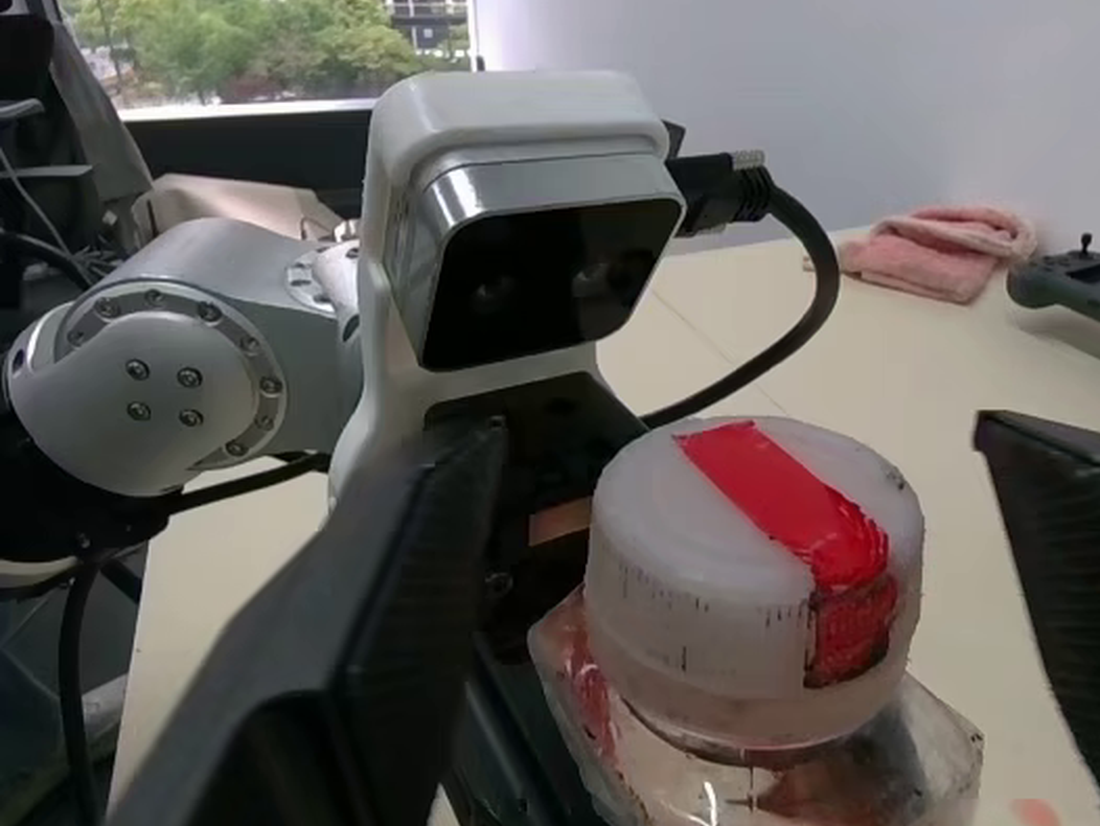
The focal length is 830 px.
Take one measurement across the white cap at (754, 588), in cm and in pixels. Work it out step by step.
Real span ≈ 4.0 cm
Edges: (754, 419), (754, 747)
Span in the image = 747 - 419 = 328 px
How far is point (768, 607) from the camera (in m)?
0.081
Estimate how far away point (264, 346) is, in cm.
22.3
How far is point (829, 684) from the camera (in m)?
0.084
